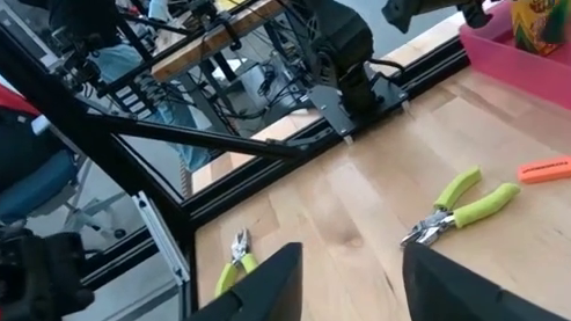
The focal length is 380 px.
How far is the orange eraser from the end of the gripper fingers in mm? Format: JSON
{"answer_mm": 369}

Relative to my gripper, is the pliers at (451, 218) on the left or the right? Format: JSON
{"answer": "right"}

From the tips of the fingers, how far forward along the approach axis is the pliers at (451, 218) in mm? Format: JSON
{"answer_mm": 267}

